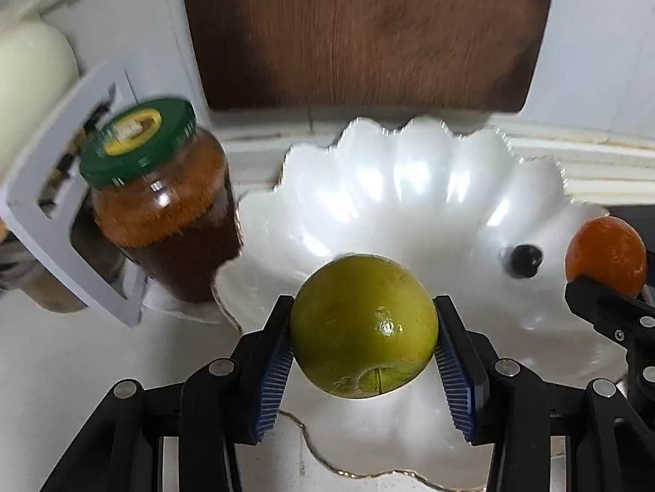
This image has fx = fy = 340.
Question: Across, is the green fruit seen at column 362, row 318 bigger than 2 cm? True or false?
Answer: True.

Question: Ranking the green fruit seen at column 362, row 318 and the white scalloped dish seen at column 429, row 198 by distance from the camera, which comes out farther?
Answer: The white scalloped dish, it's more distant.

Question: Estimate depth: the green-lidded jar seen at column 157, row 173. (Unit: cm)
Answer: About 16.2 cm.

